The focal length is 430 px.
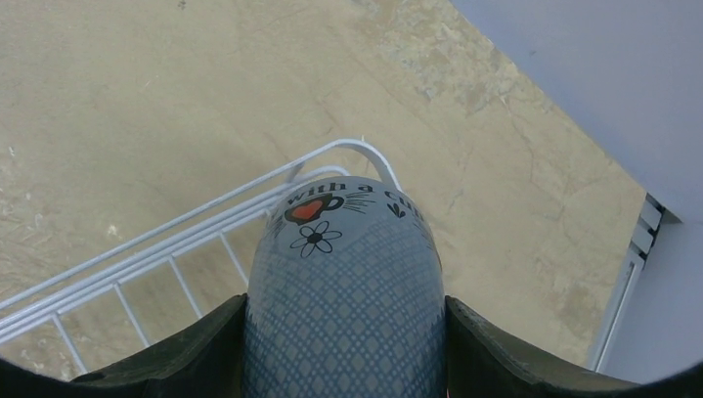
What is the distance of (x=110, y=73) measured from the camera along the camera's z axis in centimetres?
24.5

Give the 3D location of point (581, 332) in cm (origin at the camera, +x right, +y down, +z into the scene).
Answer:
(20.8, 12.1, 38.0)

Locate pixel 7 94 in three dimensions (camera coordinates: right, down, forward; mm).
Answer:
(-184, -56, 225)

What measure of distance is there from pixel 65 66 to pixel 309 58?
14.5 cm

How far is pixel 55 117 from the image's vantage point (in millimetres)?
233

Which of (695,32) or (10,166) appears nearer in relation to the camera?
(10,166)

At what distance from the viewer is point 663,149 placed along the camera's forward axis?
37.7cm

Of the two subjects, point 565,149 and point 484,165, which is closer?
point 484,165

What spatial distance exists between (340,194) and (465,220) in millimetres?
223

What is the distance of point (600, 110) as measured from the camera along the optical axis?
37.5 cm

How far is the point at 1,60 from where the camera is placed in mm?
225

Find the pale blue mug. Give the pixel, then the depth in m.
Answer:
(343,299), 0.103 m

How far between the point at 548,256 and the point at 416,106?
178 millimetres

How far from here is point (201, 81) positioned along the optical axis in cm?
26.4

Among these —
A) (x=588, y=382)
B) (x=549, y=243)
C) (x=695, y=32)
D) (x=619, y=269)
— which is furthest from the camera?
(x=619, y=269)

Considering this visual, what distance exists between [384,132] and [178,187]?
14.6cm

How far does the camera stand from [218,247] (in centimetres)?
26.3

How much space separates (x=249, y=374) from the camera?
10.5cm
